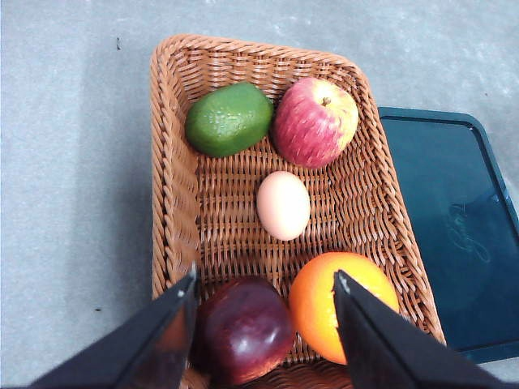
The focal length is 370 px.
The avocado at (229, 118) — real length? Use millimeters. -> Roughly 78 millimeters.
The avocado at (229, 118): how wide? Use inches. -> Roughly 2.1 inches.
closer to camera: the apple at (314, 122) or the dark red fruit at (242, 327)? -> The dark red fruit.
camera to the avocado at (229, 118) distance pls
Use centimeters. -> Roughly 29.0 centimeters.
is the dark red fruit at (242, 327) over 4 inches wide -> No.
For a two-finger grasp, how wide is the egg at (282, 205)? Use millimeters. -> Roughly 43 millimeters.
